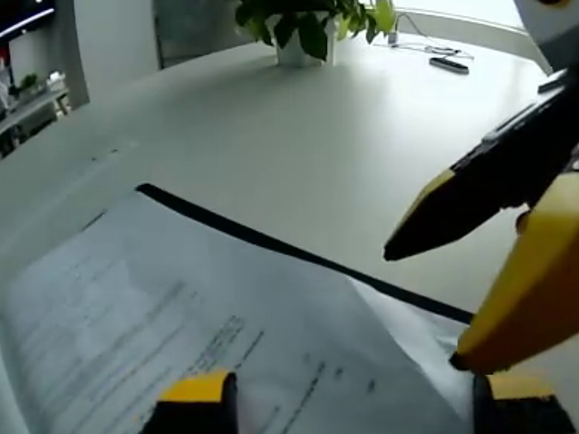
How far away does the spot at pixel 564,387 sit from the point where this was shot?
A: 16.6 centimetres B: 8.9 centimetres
B: 8.9 centimetres
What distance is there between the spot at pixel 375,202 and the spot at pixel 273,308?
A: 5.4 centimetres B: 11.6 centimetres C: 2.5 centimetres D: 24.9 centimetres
B: 11.6 centimetres
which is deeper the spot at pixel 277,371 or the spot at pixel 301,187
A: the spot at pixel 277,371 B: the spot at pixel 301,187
B: the spot at pixel 301,187
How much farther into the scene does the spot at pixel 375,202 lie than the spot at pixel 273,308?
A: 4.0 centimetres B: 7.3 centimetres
B: 7.3 centimetres
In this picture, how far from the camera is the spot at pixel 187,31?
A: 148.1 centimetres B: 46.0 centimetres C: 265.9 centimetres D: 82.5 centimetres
C: 265.9 centimetres
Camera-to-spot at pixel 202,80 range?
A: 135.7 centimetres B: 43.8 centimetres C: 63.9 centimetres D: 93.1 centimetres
C: 63.9 centimetres
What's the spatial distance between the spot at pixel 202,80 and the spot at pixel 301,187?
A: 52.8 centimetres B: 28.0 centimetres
A: 52.8 centimetres
